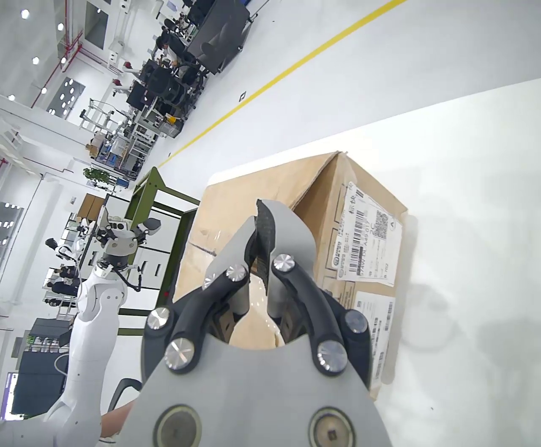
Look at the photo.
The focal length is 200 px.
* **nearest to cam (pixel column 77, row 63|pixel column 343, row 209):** pixel column 343, row 209
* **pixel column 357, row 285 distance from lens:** 19 centimetres
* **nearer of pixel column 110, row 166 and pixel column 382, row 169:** pixel column 382, row 169
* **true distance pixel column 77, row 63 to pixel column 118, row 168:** 314 centimetres
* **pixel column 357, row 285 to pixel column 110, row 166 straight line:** 559 centimetres
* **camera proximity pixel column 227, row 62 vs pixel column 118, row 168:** pixel column 227, row 62
